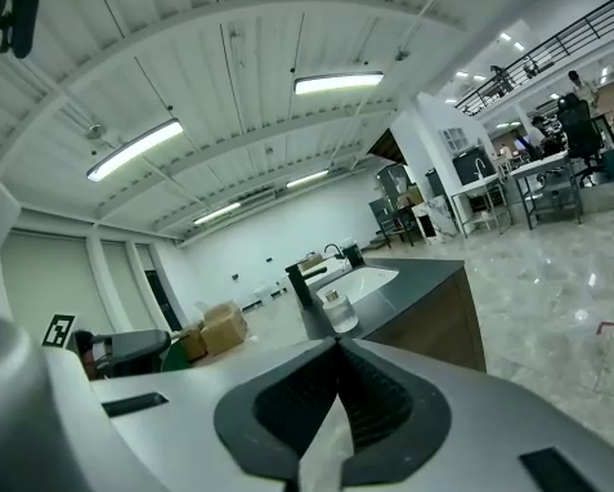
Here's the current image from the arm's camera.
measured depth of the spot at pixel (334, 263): 2.97 m.
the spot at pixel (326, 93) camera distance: 2.42 m.
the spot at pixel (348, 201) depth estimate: 5.28 m.
